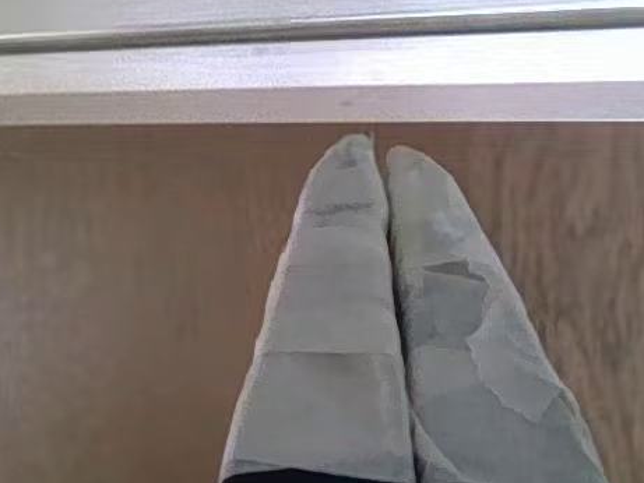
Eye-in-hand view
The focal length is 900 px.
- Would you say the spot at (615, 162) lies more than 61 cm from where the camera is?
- Nope
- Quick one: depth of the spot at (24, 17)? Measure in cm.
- 34.7 cm
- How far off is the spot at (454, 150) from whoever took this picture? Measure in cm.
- 37.1 cm
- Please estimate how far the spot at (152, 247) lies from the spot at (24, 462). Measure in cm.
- 15.5 cm
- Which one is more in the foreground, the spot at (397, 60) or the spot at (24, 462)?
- The spot at (397, 60)
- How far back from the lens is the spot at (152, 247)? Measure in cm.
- 42.9 cm
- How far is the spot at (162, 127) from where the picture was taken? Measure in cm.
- 41.2 cm
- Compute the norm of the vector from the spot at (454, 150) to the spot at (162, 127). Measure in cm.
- 13.5 cm
